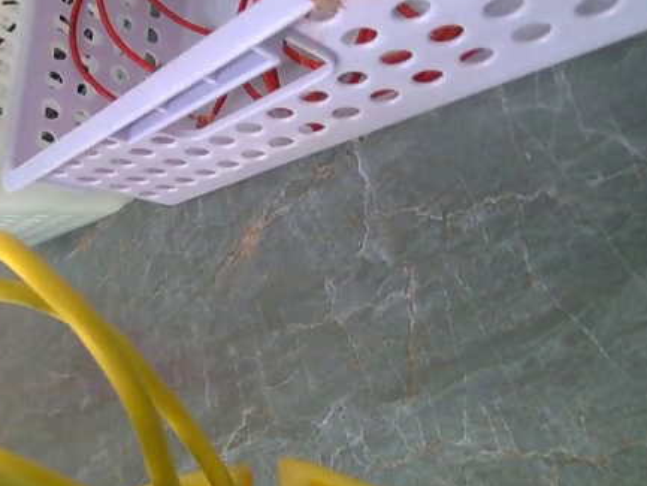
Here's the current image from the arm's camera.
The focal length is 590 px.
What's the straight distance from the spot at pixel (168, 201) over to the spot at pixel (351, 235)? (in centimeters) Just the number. 11.1
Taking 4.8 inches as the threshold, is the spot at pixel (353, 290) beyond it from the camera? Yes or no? yes
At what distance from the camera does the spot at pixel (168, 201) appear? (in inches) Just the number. 10.9
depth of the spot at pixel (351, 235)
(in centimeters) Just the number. 20.8
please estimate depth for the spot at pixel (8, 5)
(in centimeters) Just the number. 23.9
